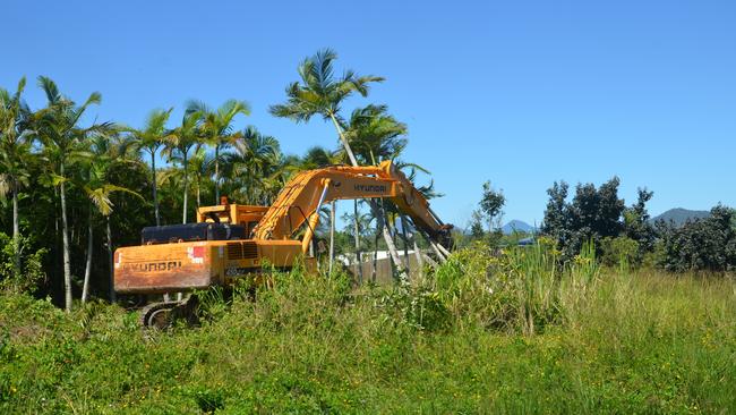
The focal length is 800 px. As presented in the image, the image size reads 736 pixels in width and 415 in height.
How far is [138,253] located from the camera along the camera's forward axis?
547 inches

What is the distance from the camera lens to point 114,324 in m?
12.1

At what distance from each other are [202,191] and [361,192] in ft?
42.2

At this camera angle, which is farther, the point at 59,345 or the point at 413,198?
the point at 413,198

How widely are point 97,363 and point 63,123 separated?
15.0 m

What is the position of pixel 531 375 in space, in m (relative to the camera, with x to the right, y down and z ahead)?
(1.67, 1.71, 8.13)

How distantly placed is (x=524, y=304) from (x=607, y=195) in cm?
1258

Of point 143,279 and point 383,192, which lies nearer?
point 143,279

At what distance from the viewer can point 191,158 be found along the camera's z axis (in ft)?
87.7

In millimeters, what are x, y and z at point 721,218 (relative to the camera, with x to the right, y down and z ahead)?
(9353, 284, 21109)

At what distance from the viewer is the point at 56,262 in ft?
84.2

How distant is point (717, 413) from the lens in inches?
279

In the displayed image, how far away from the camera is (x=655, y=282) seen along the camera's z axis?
13.0m

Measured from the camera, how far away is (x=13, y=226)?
2397cm

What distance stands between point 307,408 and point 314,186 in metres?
9.43

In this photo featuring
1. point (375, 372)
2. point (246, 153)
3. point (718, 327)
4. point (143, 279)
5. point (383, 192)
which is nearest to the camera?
point (375, 372)

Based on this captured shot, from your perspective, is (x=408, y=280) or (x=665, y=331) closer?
(x=665, y=331)

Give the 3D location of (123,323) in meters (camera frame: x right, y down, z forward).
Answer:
(-3.63, 1.73, 11.88)

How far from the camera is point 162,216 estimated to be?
28.4 m

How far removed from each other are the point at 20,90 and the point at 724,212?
19082mm

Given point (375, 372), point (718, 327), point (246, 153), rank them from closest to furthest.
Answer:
point (375, 372) < point (718, 327) < point (246, 153)

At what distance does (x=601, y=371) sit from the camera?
880 cm

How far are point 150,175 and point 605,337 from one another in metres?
20.5
